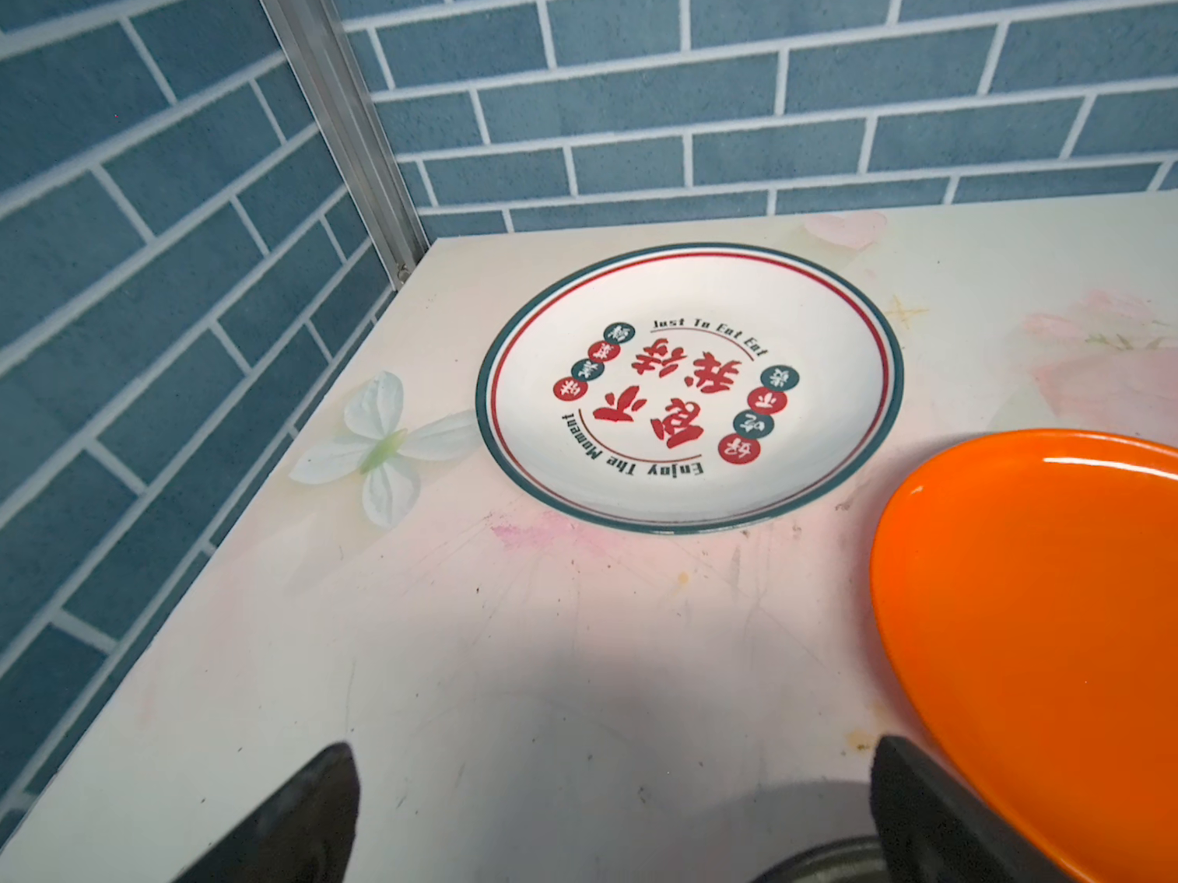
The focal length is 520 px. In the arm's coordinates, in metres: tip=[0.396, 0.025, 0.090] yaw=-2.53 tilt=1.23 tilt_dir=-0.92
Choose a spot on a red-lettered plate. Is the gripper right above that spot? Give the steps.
Red-lettered plate: at (686, 386)
Spot straight below the gripper: (640, 851)
Error right in the image ≈ 0.034 m
Error up in the image ≈ 0.190 m
Image right, in the arm's axes = (cos(yaw), sin(yaw)) = (cos(-2.53), sin(-2.53)) = (-0.819, -0.574)
Image up, in the arm's axes = (-sin(yaw), cos(yaw)) = (0.574, -0.819)
Move = error right * image right + error up * image up = 0.034 * (-0.819, -0.574) + 0.190 * (0.574, -0.819) = (0.081, -0.175) m
Target = tip + move = (0.396, 0.025) + (0.081, -0.175) = (0.477, -0.150) m
Distance to move = sqrt(0.081^2 + (-0.175)^2) = 0.193 m
Lined up (within 0.02 m)? 0.193 >= 0.02, so no
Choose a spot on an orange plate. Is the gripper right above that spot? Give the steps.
Orange plate: at (1137, 660)
Spot straight below the gripper: (640, 851)
Error right in the image ≈ 0.156 m
Error up in the image ≈ 0.040 m
Image right, in the arm's axes = (cos(yaw), sin(yaw)) = (cos(-2.53), sin(-2.53)) = (-0.819, -0.574)
Image up, in the arm's axes = (-sin(yaw), cos(yaw)) = (0.574, -0.819)
Move = error right * image right + error up * image up = 0.156 * (-0.819, -0.574) + 0.040 * (0.574, -0.819) = (-0.105, -0.122) m
Target = tip + move = (0.396, 0.025) + (-0.105, -0.122) = (0.291, -0.097) m
Distance to move = sqrt((-0.105)^2 + (-0.122)^2) = 0.161 m
Lined up (within 0.02 m)? 0.161 >= 0.02, so no
